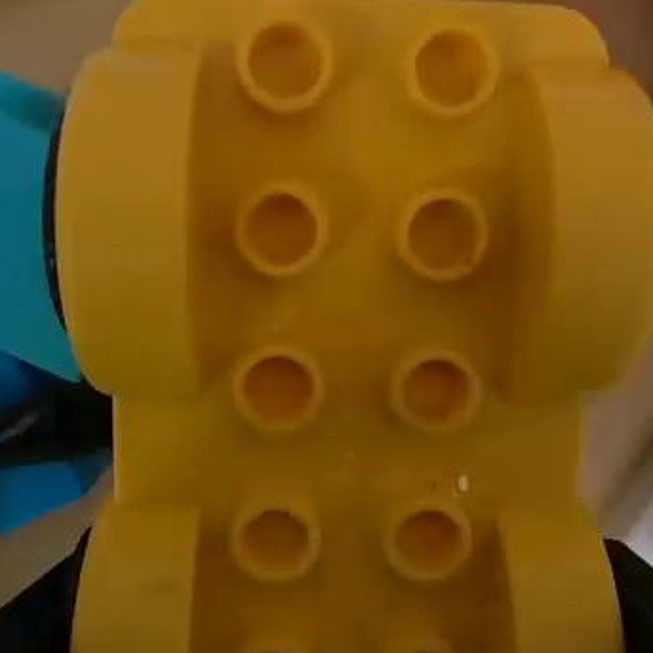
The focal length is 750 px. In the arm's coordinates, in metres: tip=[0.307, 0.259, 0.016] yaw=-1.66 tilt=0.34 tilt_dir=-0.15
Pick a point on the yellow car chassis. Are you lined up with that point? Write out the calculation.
Yellow car chassis: at (356, 316)
Spot straight below the gripper: (343, 591)
Error right in the image ≈ 0.001 m
Error up in the image ≈ 0.037 m
Image right, in the arm's axes = (cos(yaw), sin(yaw)) = (cos(-1.66), sin(-1.66)) = (-0.089, -0.996)
Image up, in the arm's axes = (-sin(yaw), cos(yaw)) = (0.996, -0.089)
Move = error right × image right + error up × image up = 0.001 × (-0.089, -0.996) + 0.037 × (0.996, -0.089) = (0.037, -0.004) m
Target = tip + move = (0.307, 0.259) + (0.037, -0.004) = (0.344, 0.255) m
Distance to move = √(0.037² + (-0.004)²) = 0.037 m
Lined up (within 0.02 m)? 0.037 ≥ 0.02, so no
